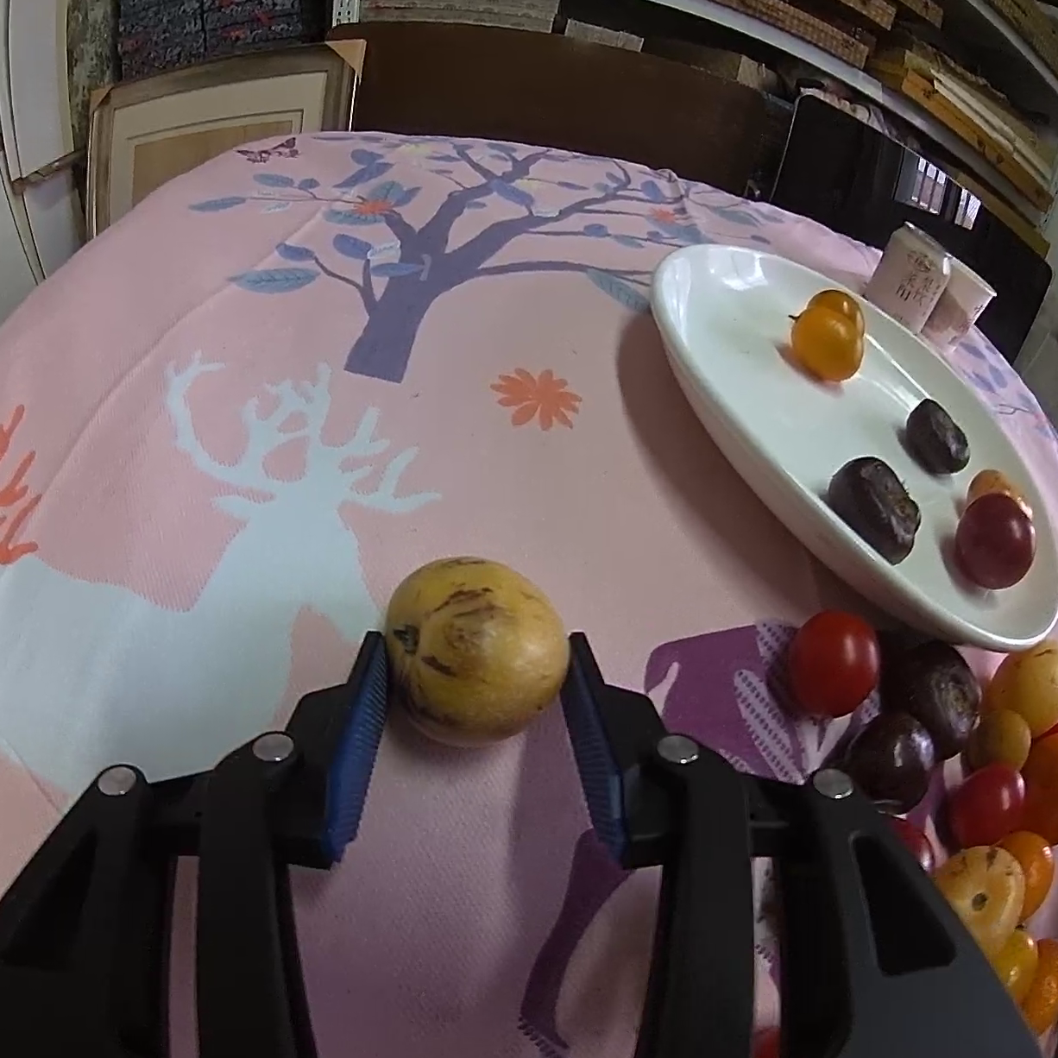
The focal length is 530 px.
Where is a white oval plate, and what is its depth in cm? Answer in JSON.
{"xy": [715, 296], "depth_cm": 23.6}
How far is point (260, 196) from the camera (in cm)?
30.2
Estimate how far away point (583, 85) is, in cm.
76.6
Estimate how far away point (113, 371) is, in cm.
17.1
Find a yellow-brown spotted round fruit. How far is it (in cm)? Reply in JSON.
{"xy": [478, 660], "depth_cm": 9.5}
